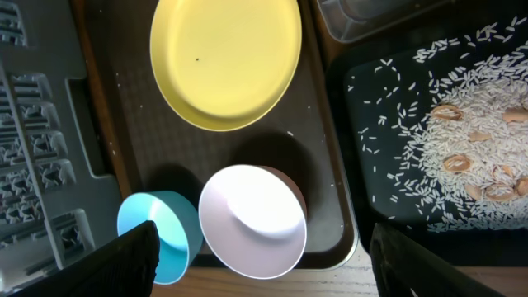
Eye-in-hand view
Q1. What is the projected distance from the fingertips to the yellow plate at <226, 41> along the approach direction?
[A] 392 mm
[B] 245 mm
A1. B

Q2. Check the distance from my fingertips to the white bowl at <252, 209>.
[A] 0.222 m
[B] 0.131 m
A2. A

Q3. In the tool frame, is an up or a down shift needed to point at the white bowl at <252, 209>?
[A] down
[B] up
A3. A

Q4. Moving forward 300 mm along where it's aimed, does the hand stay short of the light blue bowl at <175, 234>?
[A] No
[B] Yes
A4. A

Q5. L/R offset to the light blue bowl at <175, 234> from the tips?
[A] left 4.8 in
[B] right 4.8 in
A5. A

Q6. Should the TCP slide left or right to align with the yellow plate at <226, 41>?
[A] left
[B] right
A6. A

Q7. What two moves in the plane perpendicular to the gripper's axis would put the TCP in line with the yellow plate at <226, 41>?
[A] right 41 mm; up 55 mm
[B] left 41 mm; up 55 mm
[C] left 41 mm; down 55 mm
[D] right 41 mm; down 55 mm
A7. B

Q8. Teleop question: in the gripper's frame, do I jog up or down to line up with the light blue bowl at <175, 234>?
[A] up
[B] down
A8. B

